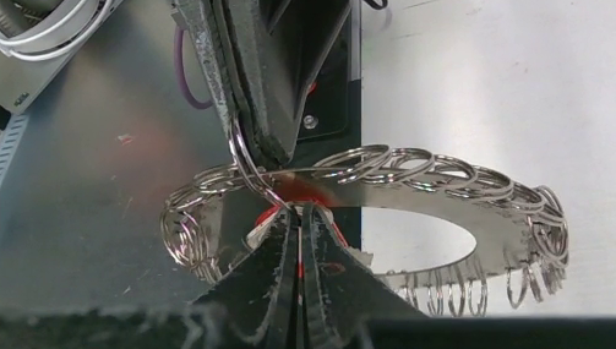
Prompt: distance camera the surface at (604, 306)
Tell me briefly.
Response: From the viewpoint of this photo, the surface at (604, 306) is 13.2 inches away.

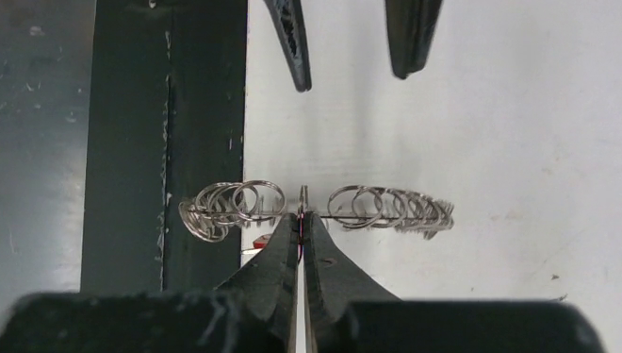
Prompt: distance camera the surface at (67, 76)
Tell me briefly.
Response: From the viewpoint of this photo, the surface at (67, 76) is 13.0 inches away.

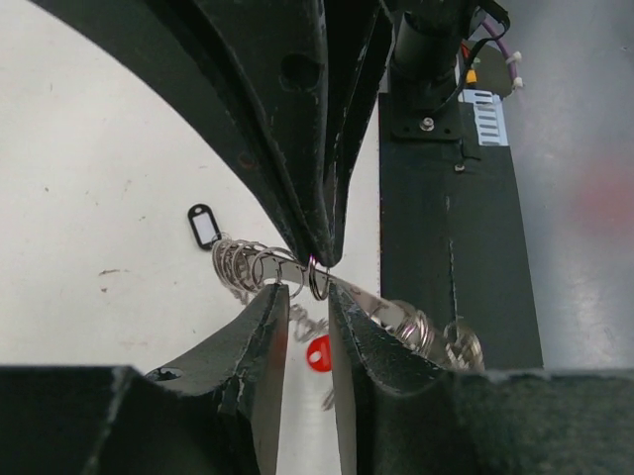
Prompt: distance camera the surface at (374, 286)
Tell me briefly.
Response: From the viewpoint of this photo, the surface at (374, 286) is 13.9 inches away.

